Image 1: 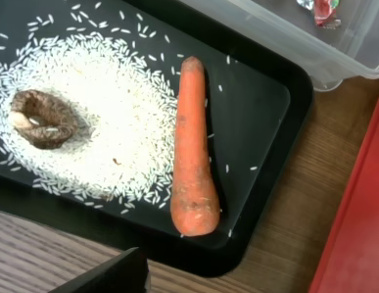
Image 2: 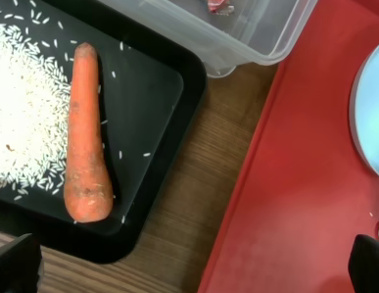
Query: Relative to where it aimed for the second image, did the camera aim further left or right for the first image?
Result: left
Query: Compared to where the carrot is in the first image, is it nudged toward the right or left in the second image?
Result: left
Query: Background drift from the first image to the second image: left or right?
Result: left
